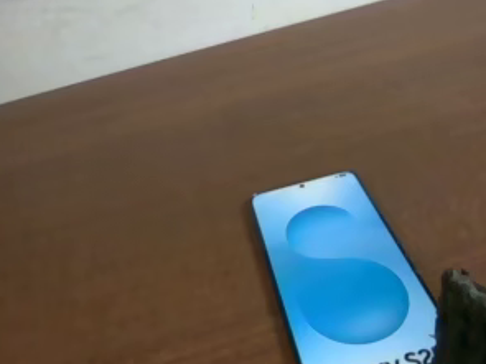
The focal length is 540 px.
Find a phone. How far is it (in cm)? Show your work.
Pixel: (353, 292)
Edge pixels: (284, 311), (415, 273)
Size in the image = sqrt((415 - 284)**2 + (311 - 273)**2) = 136 px
True size ~ 7.3 cm
Distance from the camera = focal length * true size / size in the image = 540 * 7.3 / 136 = 29.0 cm
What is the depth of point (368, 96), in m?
0.459
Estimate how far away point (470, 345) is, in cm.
8.6
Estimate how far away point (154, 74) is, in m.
0.598
